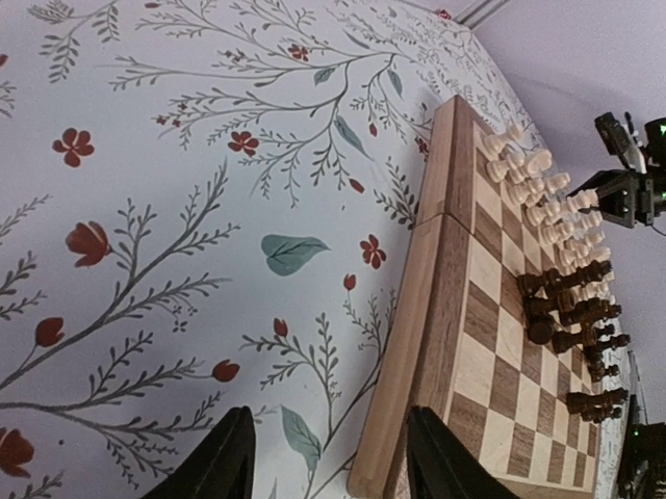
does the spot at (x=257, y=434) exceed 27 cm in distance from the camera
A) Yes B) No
B)
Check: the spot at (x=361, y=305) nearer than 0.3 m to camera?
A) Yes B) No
A)
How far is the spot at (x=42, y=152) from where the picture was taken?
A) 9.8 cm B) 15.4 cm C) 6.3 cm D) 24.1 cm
A)
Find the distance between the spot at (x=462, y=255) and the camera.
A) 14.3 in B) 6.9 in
B)
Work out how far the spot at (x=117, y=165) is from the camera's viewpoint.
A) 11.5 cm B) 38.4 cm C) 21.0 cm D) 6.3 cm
A)
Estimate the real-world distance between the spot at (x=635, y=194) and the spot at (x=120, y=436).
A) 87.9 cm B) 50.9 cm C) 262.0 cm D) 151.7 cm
B)
